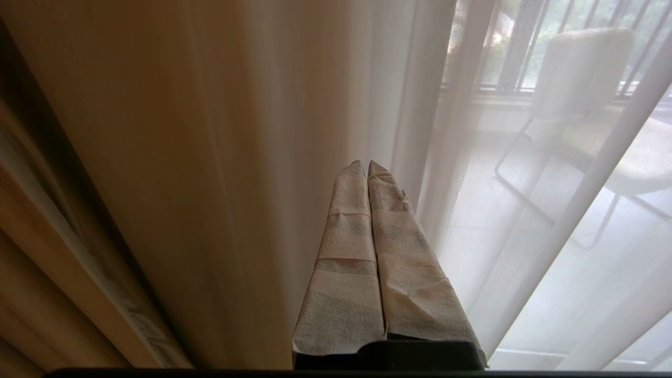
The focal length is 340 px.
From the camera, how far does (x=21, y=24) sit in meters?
0.33

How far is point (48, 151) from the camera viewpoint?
15.82 inches

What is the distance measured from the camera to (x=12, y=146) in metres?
0.37

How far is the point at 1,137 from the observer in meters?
0.36

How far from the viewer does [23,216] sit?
0.40 m

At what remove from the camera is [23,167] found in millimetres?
379

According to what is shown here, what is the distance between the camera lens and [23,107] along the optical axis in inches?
14.71

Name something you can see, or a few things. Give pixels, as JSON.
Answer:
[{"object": "chair", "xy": [582, 73]}, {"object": "drape", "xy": [157, 157]}, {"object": "sheer", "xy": [420, 104]}]

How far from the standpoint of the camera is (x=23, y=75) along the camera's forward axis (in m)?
0.36
